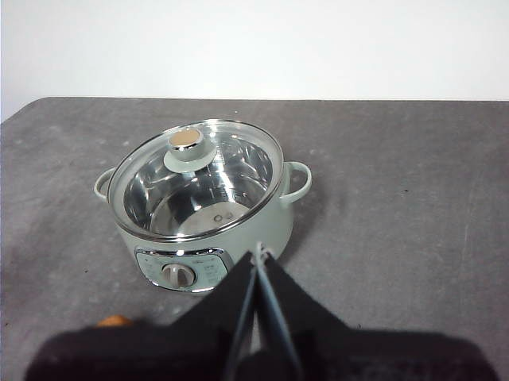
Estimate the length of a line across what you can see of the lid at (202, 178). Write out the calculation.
True size: about 23.9 cm
Edges: (108, 200), (282, 161)
Size in pixels = sqrt((282 - 108)^2 + (200 - 161)^2) = 178 px
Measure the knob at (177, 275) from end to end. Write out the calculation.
True size: about 3.8 cm
Edges: (164, 275), (195, 275)
Size in pixels = 195 - 164 = 31 px
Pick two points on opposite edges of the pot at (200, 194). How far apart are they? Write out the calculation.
True size: about 22.7 cm
Edges: (128, 247), (282, 157)
Size in pixels = sqrt((282 - 128)^2 + (247 - 157)^2) = 178 px
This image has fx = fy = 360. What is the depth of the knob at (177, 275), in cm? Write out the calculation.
Depth = focal length * true size / size in pixels = 360 * 3.8 / 31 = 44.1 cm
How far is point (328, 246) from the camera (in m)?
0.531
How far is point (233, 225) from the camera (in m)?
0.408
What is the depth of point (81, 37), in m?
0.879
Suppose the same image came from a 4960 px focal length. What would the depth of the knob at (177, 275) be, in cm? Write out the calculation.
Depth = focal length * true size / size in pixels = 4960 * 3.8 / 31 = 608.0 cm
